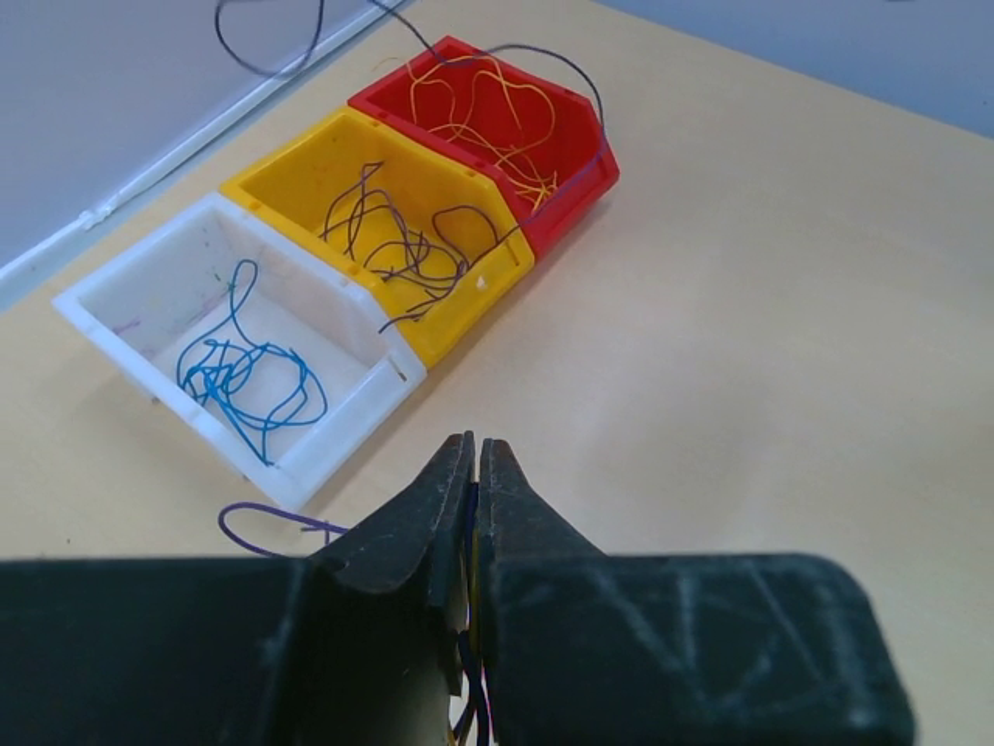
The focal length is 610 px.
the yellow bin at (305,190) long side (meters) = 0.181
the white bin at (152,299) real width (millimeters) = 117
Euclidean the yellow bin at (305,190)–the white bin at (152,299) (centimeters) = 13.0
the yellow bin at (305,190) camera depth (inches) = 17.4
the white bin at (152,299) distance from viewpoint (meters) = 0.390
